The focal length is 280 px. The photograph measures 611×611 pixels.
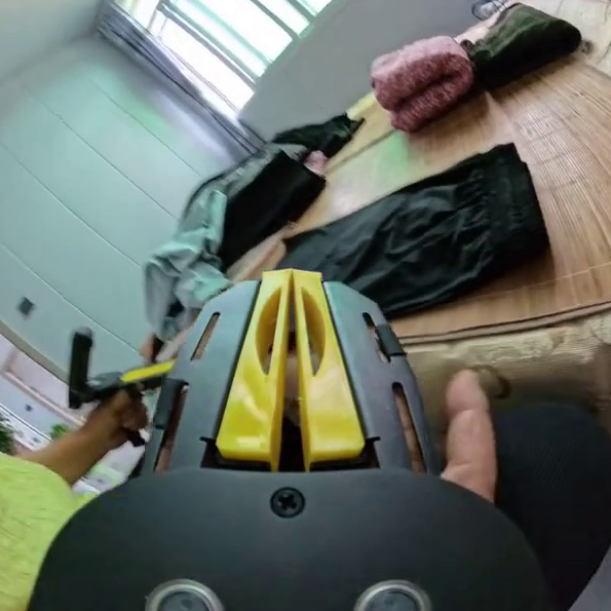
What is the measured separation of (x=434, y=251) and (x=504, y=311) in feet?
0.425

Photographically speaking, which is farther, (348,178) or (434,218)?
(348,178)

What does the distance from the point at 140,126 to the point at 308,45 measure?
1857mm

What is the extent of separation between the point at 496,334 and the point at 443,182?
0.297 m

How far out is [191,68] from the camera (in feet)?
7.687

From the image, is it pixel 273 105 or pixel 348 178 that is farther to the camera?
pixel 273 105

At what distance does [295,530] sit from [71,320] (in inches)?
99.67

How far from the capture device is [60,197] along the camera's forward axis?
1761 mm

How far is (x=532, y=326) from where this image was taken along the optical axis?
228 millimetres

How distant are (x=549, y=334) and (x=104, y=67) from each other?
12.812 ft

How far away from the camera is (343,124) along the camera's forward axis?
1.260 meters

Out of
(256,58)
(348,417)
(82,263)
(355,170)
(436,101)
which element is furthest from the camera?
(256,58)

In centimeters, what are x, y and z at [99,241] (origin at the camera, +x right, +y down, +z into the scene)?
(-175.5, -51.6, 200.2)

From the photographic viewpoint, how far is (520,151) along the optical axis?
1.178 ft

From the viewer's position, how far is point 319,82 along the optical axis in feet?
6.876

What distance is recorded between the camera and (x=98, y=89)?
1914mm

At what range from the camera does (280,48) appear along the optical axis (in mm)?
1937

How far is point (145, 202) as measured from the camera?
2318 mm

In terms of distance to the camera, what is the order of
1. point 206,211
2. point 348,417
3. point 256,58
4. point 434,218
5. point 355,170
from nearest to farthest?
point 348,417
point 434,218
point 355,170
point 206,211
point 256,58

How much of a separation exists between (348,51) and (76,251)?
2.808m

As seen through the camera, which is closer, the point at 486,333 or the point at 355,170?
the point at 486,333

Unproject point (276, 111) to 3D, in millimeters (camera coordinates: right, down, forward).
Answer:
(-285, -1982, 2501)

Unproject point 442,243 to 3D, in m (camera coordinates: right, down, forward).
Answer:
(0.181, -0.079, 0.347)
